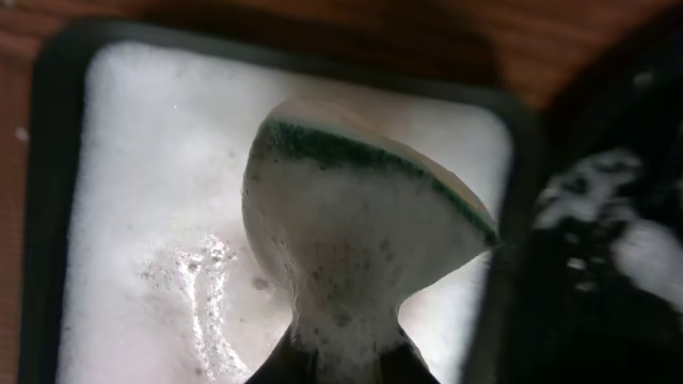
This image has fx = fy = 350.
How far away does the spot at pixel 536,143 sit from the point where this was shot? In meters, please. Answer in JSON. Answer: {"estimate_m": 0.155}
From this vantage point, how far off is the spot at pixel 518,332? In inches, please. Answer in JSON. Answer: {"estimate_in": 6.4}
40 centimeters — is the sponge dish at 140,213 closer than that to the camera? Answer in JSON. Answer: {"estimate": true}
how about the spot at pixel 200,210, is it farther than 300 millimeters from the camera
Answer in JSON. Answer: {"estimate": false}
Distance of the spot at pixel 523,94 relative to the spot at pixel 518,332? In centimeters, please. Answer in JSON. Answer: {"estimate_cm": 11.1}
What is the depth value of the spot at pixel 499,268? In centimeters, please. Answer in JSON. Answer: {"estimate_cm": 16.0}
